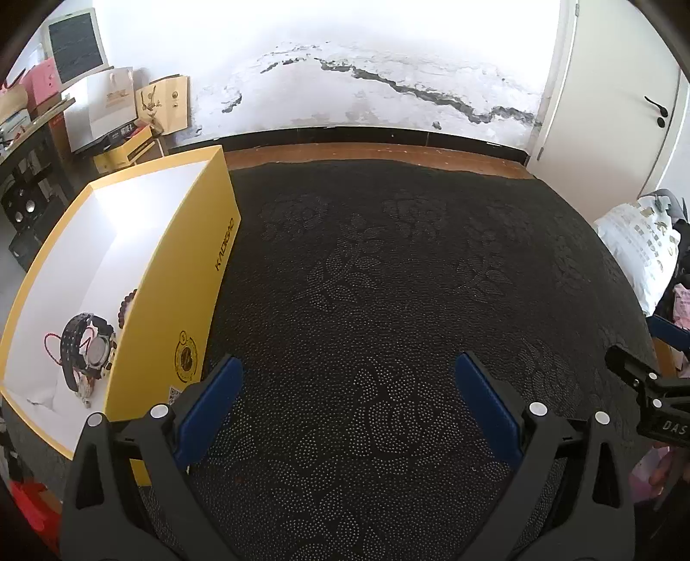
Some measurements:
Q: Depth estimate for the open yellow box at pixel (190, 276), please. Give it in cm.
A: ~19 centimetres
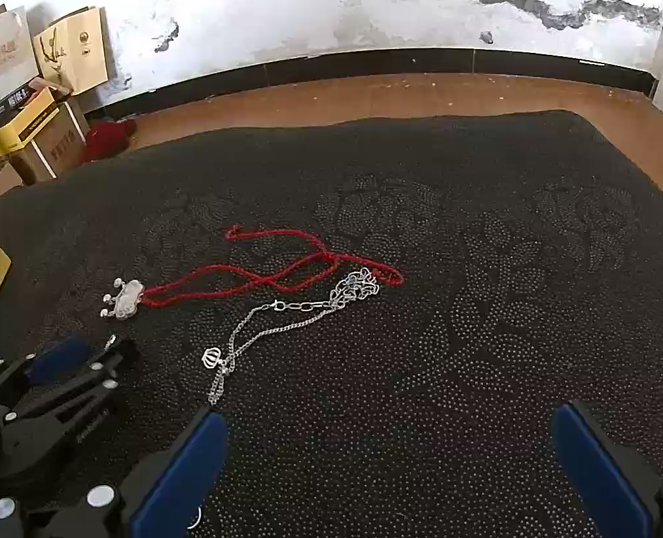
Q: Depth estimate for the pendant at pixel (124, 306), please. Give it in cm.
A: ~27 centimetres
